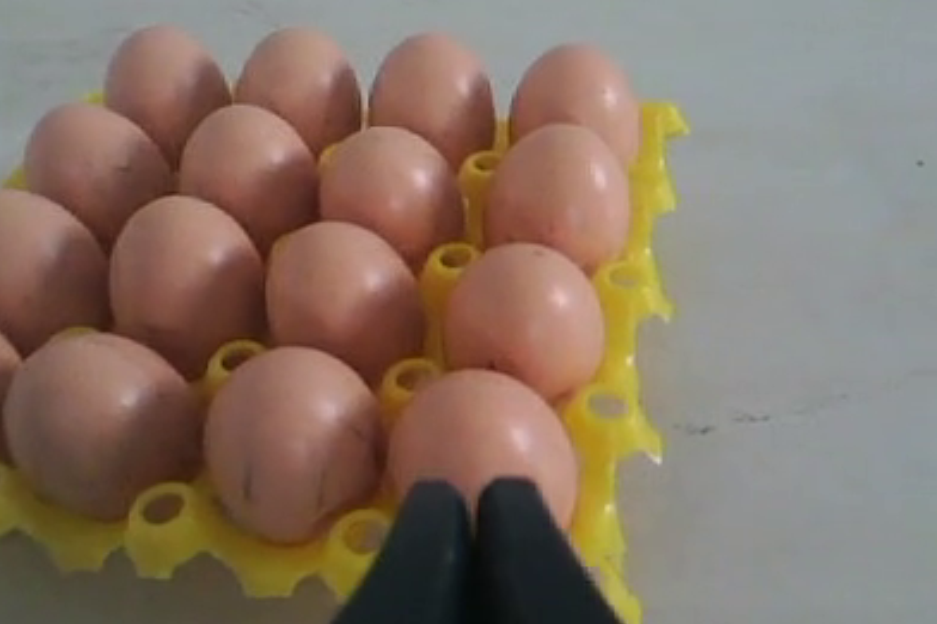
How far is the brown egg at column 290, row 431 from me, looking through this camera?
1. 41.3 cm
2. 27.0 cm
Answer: 2
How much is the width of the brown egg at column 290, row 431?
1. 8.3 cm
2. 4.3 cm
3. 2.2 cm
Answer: 2
